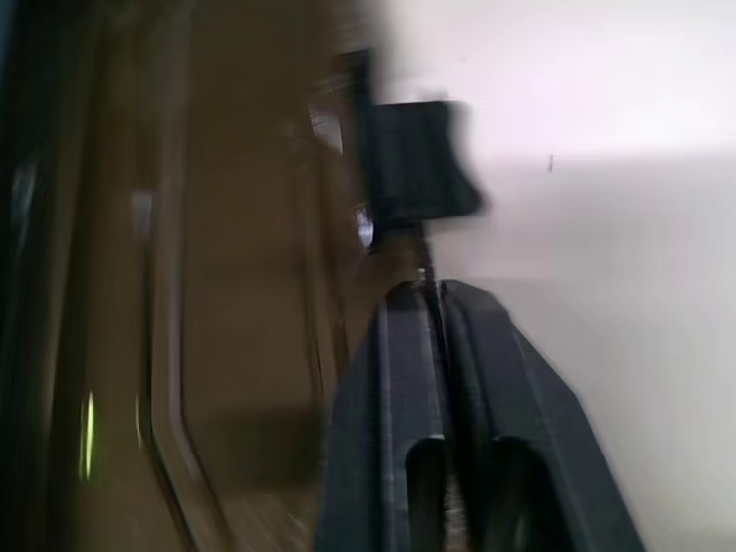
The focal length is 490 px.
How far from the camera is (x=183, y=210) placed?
0.399 feet

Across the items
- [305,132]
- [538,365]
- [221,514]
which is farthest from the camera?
[305,132]

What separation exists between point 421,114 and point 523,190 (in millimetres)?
29

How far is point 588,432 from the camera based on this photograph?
60 mm

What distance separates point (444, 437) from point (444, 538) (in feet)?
0.05

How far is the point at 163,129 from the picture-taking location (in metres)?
0.13

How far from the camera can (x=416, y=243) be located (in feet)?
0.33

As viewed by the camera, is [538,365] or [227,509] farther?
[227,509]

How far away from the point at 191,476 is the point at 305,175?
0.236ft

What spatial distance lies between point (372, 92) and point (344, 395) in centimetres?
7.3

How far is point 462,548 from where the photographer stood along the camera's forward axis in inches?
2.67

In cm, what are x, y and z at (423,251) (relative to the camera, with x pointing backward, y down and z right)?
(-9.4, -0.5, 1.1)

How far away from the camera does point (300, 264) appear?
113mm

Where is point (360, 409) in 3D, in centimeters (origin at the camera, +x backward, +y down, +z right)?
(-6.4, 1.8, -0.1)

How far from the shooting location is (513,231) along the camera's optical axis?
111 millimetres

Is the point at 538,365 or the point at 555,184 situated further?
the point at 555,184

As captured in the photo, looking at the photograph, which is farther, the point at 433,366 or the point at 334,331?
the point at 334,331

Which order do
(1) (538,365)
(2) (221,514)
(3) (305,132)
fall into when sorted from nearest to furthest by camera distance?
(1) (538,365) → (2) (221,514) → (3) (305,132)

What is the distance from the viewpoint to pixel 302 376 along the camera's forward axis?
10.4cm

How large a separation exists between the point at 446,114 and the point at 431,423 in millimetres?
72

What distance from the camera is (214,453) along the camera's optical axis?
0.10 metres

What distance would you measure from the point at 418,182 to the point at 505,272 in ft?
0.09

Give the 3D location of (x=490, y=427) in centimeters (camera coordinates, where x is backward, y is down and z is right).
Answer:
(-6.1, 1.9, 1.5)
